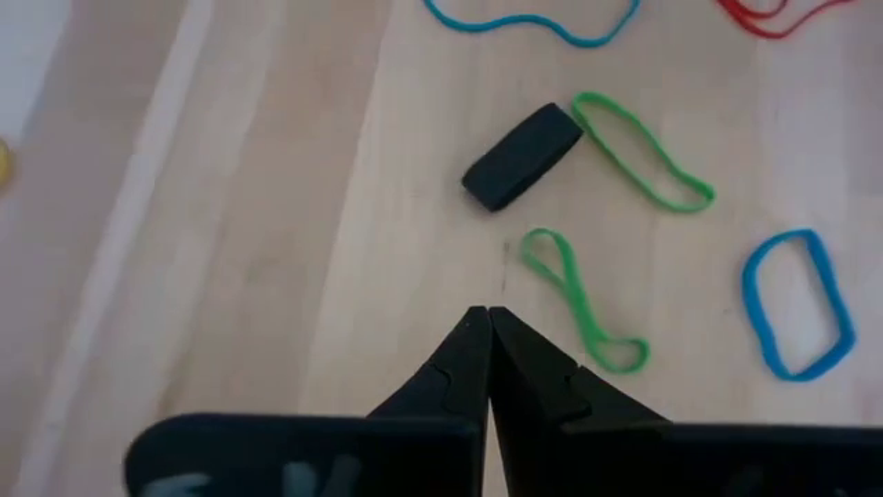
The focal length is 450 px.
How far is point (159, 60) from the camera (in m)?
0.204
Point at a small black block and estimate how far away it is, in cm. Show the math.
Position in the image: (534, 145)
Edges: (503, 137), (539, 177)
Apparent span = sqrt((539 - 503)^2 + (177 - 137)^2) = 54 px
Real span: about 2.3 cm
Distance from the camera = focal length * real span / apparent span = 450 * 2.3 / 54 = 19.2 cm
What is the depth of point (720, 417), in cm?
18.4
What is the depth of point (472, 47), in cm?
21.6
